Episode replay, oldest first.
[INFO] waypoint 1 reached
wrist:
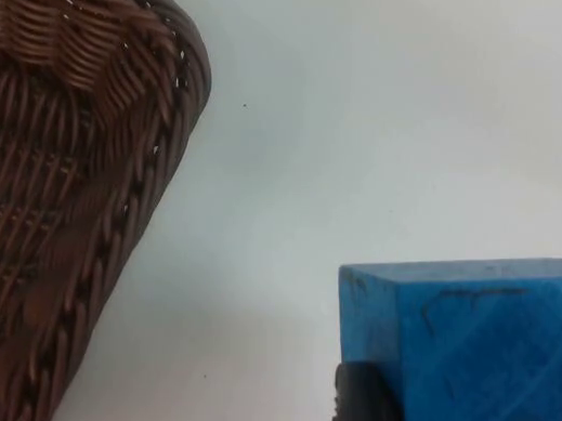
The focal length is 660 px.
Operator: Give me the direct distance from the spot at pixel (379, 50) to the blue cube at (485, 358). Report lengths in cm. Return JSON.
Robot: {"answer_cm": 21.9}
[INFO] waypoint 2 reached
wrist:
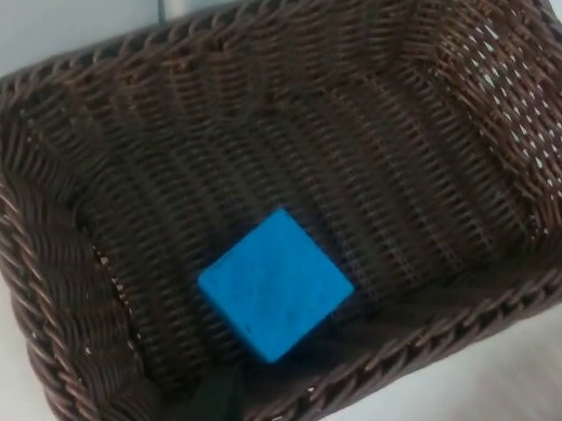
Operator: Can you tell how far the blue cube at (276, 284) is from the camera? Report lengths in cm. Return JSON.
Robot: {"answer_cm": 28.0}
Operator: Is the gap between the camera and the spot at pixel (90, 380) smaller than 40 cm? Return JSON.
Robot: {"answer": true}
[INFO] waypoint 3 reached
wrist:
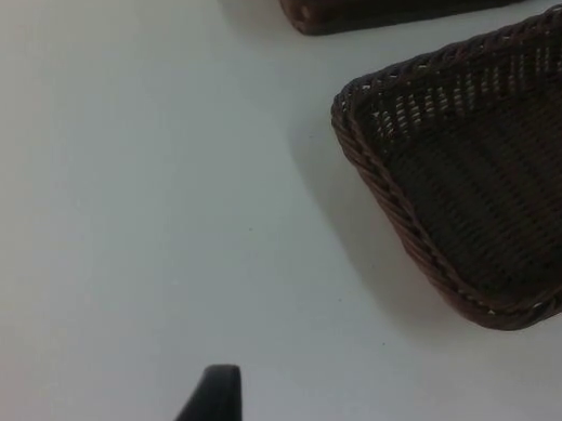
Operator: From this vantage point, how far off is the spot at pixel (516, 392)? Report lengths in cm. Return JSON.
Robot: {"answer_cm": 41.4}
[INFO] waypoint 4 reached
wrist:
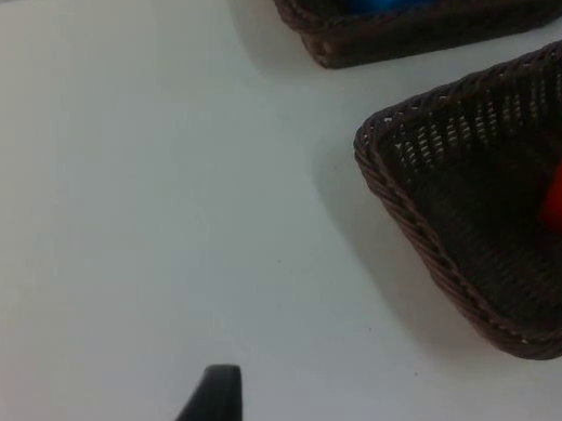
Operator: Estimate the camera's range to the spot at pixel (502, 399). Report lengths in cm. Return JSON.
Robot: {"answer_cm": 41.7}
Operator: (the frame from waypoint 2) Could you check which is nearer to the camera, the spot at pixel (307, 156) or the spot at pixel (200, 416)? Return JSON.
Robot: {"answer": "spot at pixel (200, 416)"}
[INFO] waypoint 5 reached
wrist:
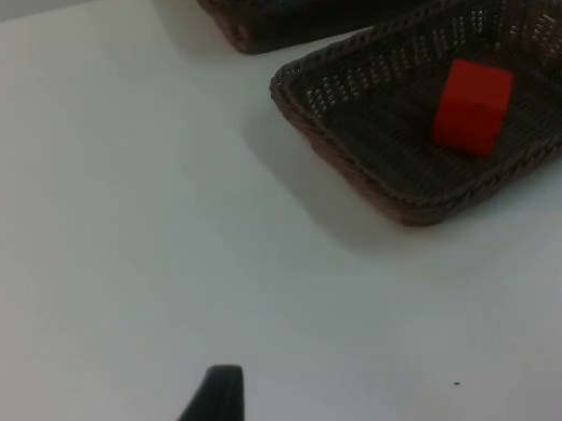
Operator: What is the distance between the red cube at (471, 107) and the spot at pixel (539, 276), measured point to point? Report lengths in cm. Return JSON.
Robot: {"answer_cm": 13.6}
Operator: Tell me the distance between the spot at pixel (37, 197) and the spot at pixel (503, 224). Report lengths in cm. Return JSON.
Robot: {"answer_cm": 37.1}
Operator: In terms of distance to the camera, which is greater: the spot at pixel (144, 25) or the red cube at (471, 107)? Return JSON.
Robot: {"answer": "spot at pixel (144, 25)"}
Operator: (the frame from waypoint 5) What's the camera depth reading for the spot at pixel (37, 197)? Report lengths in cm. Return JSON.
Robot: {"answer_cm": 53.9}
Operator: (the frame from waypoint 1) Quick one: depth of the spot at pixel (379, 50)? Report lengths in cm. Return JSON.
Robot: {"answer_cm": 29.8}
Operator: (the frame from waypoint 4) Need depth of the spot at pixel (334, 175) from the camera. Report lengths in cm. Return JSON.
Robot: {"answer_cm": 51.0}
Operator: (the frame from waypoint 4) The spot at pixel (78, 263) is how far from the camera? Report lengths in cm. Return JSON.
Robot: {"answer_cm": 46.5}
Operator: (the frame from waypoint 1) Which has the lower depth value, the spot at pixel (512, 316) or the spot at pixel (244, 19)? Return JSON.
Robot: {"answer": "spot at pixel (512, 316)"}
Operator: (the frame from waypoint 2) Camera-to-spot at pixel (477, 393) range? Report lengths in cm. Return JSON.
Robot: {"answer_cm": 34.3}
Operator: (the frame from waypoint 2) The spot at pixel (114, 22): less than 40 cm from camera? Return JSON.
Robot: {"answer": true}
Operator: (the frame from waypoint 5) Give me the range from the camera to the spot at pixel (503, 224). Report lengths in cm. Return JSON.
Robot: {"answer_cm": 51.8}
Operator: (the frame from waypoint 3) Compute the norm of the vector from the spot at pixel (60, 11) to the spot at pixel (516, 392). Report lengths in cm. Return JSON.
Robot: {"answer_cm": 45.6}
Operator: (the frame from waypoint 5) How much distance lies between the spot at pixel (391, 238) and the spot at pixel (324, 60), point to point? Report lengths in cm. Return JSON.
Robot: {"answer_cm": 16.2}
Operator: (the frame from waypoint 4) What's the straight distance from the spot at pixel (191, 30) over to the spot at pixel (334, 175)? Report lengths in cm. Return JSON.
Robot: {"answer_cm": 20.0}
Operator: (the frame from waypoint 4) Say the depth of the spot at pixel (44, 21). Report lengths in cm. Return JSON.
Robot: {"answer_cm": 60.2}
